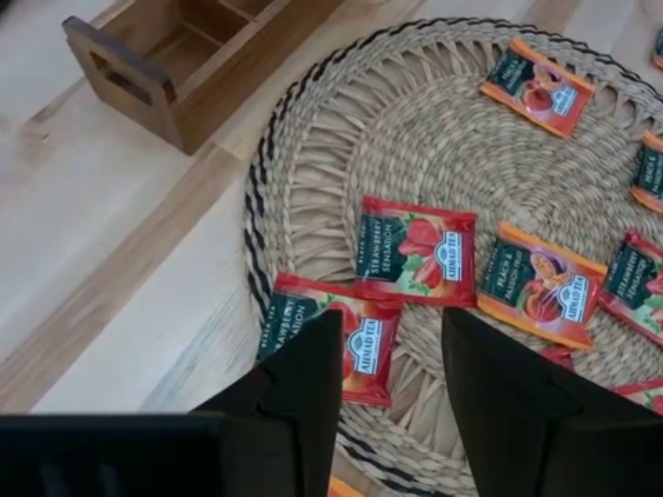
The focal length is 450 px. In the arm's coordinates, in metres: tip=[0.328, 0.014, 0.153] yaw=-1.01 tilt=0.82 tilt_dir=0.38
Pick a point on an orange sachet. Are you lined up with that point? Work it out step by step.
Orange sachet: pixel (528, 82)
Where the gripper would land if lowered straight down: (319, 410)
Gap right in the image: about 0.150 m
Gap up in the image: about 0.240 m
Image right, in the arm's axes = (cos(yaw), sin(yaw)) = (cos(-1.01), sin(-1.01)) = (0.532, -0.847)
Image up, in the arm's axes = (-sin(yaw), cos(yaw)) = (0.847, 0.532)
Move = gap right * image right + gap up * image up = 0.150 * (0.532, -0.847) + 0.240 * (0.847, 0.532) = (0.283, 0.001) m
Goal = tip + move = (0.328, 0.014) + (0.283, 0.001) = (0.611, 0.015) m
Length of the move = sqrt(0.283^2 + 0.001^2) = 0.283 m
Lined up (within 0.02 m)? 0.283 >= 0.02, so no
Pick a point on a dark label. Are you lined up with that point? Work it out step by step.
Dark label: pixel (633, 271)
Where the gripper would land if lowered straight down: (319, 410)
Gap right in the image: about 0.204 m
Gap up in the image: about 0.089 m
Image right, in the arm's axes = (cos(yaw), sin(yaw)) = (cos(-1.01), sin(-1.01)) = (0.532, -0.847)
Image up, in the arm's axes = (-sin(yaw), cos(yaw)) = (0.847, 0.532)
Move = gap right * image right + gap up * image up = 0.204 * (0.532, -0.847) + 0.089 * (0.847, 0.532) = (0.184, -0.125) m
Goal = tip + move = (0.328, 0.014) + (0.184, -0.125) = (0.512, -0.111) m
Length of the move = sqrt(0.184^2 + (-0.125)^2) = 0.222 m
Lined up (within 0.02 m)? 0.222 >= 0.02, so no
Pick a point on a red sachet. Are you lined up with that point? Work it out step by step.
Red sachet: pixel (658, 294)
Where the gripper would land if lowered straight down: (319, 410)
Gap right in the image: about 0.219 m
Gap up in the image: about 0.074 m
Image right, in the arm's axes = (cos(yaw), sin(yaw)) = (cos(-1.01), sin(-1.01)) = (0.532, -0.847)
Image up, in the arm's axes = (-sin(yaw), cos(yaw)) = (0.847, 0.532)
Move = gap right * image right + gap up * image up = 0.219 * (0.532, -0.847) + 0.074 * (0.847, 0.532) = (0.179, -0.146) m
Goal = tip + move = (0.328, 0.014) + (0.179, -0.146) = (0.507, -0.132) m
Length of the move = sqrt(0.179^2 + (-0.146)^2) = 0.231 m
Lined up (within 0.02 m)? 0.231 >= 0.02, so no
